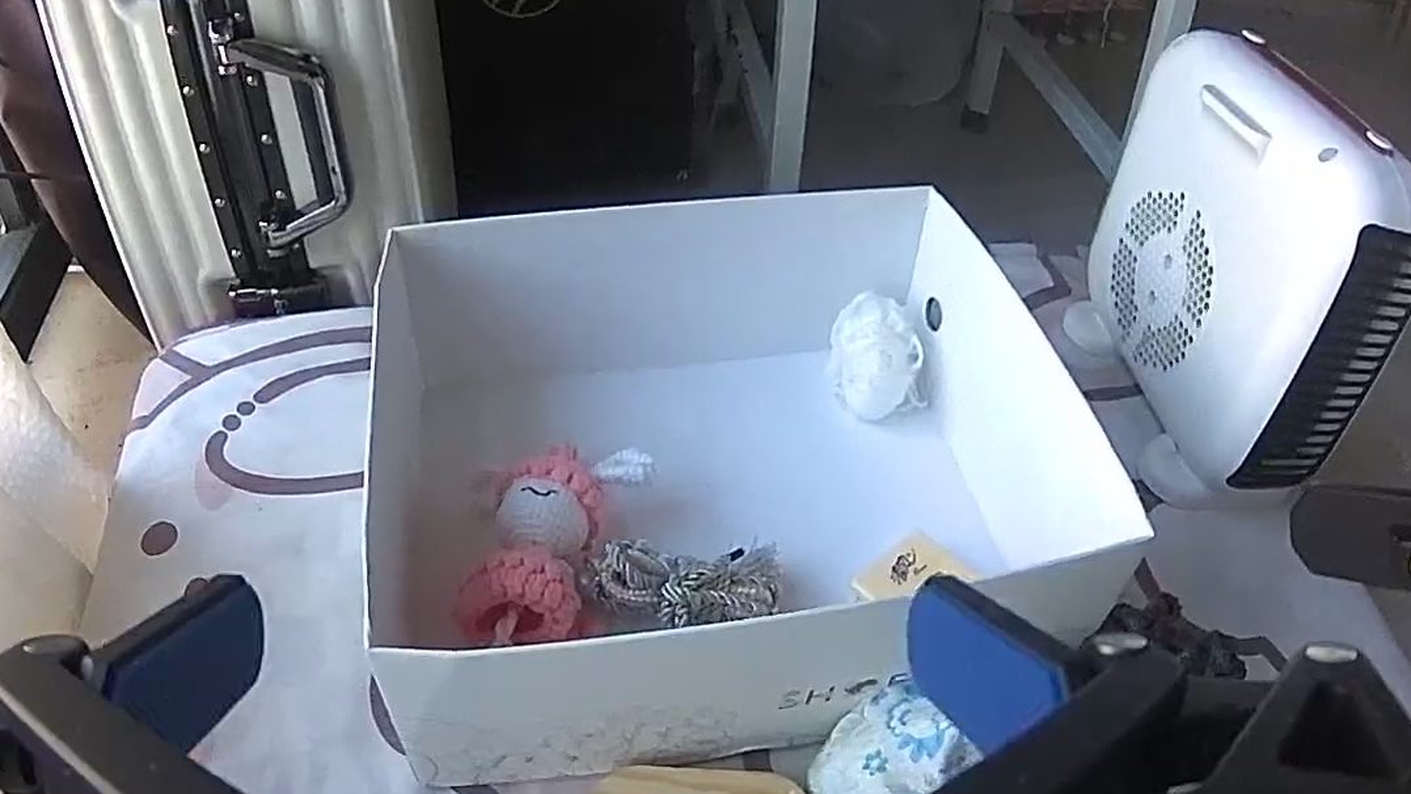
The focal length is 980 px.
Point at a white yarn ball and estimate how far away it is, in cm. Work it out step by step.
Pixel: (877, 355)
Endpoints: (851, 302), (896, 414)
Size in the image = sqrt((896 - 851)**2 + (414 - 302)**2) = 121 px
True size ~ 6.8 cm
Distance from the camera = focal length * true size / size in the image = 980 * 6.8 / 121 = 55.1 cm
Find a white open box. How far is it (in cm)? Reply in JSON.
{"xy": [1047, 398], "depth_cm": 42.1}
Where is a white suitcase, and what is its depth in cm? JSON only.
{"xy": [222, 18], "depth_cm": 51.8}
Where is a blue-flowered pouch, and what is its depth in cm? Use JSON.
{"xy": [877, 759], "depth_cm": 34.8}
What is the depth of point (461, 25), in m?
0.898
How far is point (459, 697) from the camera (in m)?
0.333
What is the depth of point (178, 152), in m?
0.574
